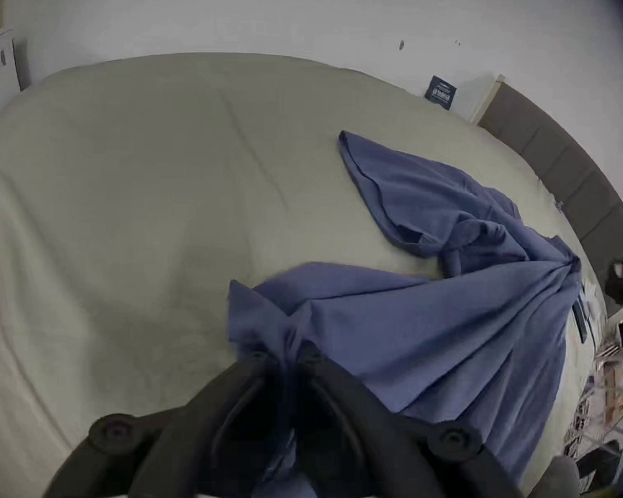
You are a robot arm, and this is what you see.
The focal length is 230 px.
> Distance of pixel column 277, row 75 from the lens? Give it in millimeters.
409
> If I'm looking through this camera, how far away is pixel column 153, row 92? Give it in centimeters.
25.3
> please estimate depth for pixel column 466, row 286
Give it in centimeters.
16.4
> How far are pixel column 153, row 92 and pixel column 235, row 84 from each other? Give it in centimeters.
14.2
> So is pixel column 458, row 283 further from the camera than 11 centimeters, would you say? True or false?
True.
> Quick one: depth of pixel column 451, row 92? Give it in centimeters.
85.0
